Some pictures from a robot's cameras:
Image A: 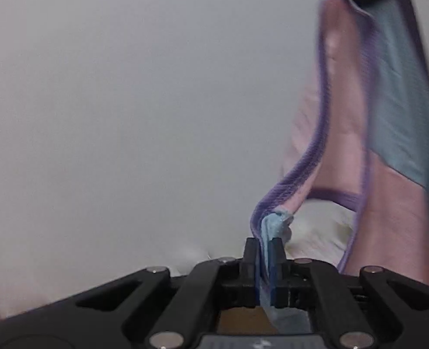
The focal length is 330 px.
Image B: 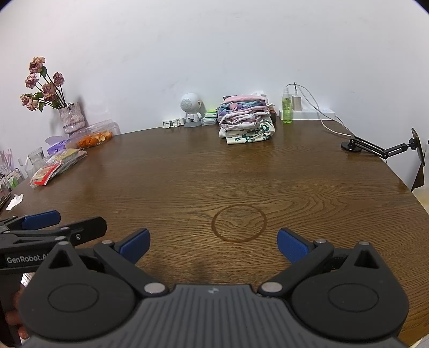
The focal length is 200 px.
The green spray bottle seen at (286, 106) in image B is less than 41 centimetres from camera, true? no
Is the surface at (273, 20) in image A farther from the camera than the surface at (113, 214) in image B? yes
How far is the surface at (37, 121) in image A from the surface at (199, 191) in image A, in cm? 47.9 centimetres
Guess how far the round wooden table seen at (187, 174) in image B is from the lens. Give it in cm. 42.7 centimetres
